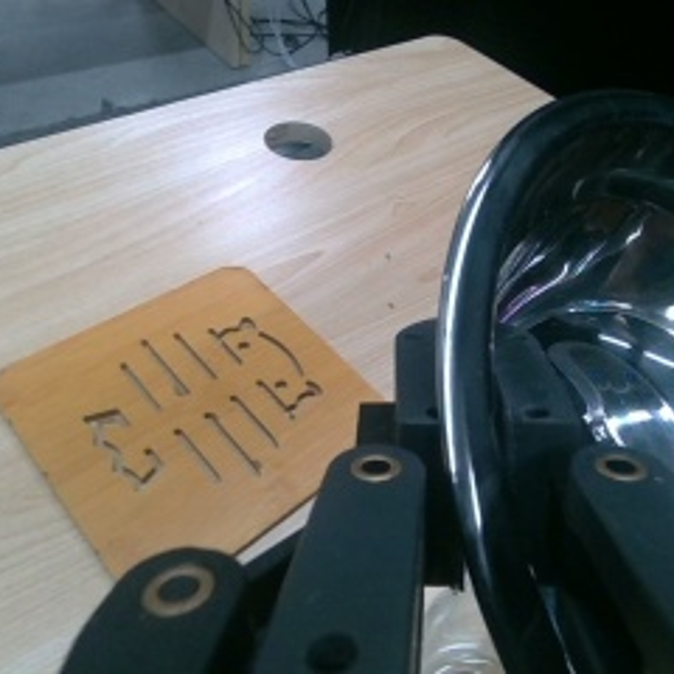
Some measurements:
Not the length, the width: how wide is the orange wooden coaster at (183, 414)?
0.138 m

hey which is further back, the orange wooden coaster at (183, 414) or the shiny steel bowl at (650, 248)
the orange wooden coaster

